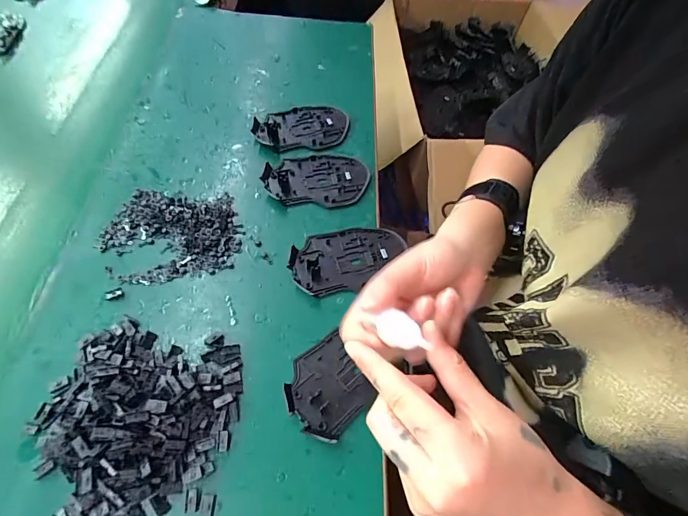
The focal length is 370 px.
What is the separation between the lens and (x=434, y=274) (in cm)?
26.4

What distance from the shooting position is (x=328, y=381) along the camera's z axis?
299 millimetres

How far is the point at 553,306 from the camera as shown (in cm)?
23.3

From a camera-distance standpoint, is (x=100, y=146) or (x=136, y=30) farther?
(x=136, y=30)

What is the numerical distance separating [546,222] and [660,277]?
3.77 inches

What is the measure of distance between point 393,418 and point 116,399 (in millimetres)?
205

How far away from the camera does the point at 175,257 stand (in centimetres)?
34.6

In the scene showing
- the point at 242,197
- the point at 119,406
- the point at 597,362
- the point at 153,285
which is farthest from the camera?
the point at 242,197

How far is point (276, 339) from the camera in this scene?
1.039 ft

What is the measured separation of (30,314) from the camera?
0.313 meters

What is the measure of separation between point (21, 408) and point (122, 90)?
0.376 m

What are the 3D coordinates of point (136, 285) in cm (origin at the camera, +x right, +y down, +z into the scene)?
(-18.6, 2.5, 32.9)

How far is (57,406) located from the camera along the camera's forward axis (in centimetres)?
27.0

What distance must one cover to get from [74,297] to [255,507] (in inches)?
9.13

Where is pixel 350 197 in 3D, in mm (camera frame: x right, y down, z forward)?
(7, -66, 399)

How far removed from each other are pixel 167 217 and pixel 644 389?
39.4 cm

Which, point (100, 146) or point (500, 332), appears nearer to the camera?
point (500, 332)

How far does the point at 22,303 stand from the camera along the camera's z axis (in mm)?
319

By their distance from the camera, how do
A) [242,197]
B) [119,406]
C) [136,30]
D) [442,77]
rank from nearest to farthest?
[119,406], [242,197], [136,30], [442,77]

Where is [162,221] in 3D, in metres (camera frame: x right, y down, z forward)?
(-0.178, -0.036, 0.360)

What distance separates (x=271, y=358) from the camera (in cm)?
30.8

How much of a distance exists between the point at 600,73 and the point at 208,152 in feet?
1.213

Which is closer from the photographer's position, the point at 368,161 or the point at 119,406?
the point at 119,406
